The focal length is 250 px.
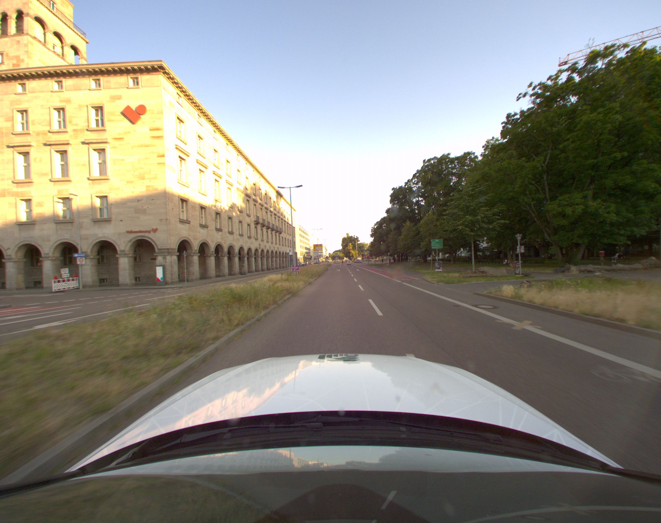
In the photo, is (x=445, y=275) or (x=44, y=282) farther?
(x=44, y=282)

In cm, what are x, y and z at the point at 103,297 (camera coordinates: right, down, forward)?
(-1561, 246, 1665)

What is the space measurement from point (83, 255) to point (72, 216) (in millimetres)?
3870

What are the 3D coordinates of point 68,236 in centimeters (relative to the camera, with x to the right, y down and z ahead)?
(-2494, -216, 2314)

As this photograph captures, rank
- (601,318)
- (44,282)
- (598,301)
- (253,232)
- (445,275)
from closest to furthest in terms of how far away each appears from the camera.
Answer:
(601,318) < (598,301) < (445,275) < (44,282) < (253,232)

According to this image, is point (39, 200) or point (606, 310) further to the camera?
point (39, 200)

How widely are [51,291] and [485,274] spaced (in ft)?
120

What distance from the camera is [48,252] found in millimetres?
23229

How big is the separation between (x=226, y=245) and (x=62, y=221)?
1565 centimetres

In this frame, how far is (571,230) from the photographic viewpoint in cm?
2031

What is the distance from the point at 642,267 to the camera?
17.0 metres

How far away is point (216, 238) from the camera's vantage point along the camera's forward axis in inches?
1263

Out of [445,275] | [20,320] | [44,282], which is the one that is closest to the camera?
[20,320]

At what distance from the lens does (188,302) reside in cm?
732

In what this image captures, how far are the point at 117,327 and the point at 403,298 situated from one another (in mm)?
8818

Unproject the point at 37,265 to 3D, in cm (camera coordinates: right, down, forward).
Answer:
(-3266, 63, 2716)

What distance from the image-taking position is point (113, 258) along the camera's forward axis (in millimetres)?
26600

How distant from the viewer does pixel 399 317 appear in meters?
6.74

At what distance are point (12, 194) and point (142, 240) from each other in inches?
502

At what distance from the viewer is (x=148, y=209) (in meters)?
23.0

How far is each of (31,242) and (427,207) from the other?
47.0 m

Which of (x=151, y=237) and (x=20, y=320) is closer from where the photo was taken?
(x=20, y=320)

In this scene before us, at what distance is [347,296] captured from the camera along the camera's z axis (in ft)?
36.1
